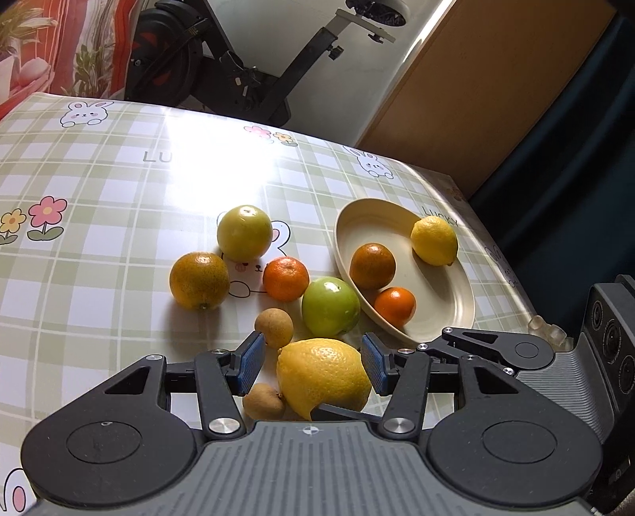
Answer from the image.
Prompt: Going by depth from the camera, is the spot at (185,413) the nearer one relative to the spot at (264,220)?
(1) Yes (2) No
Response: 1

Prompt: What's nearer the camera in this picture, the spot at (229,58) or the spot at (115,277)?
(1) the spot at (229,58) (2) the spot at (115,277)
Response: 2

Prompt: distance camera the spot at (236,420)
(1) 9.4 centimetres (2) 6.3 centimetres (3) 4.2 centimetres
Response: 2

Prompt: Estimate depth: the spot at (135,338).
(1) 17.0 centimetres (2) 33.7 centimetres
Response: 1

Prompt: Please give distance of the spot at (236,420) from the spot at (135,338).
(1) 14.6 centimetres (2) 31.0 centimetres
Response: 1

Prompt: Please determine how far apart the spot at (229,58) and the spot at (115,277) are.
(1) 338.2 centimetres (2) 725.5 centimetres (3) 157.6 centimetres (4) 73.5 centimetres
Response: 4

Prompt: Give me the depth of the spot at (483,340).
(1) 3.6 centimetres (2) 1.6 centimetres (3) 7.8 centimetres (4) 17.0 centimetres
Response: 4

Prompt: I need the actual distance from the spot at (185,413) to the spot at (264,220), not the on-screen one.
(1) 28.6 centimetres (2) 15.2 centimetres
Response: 2

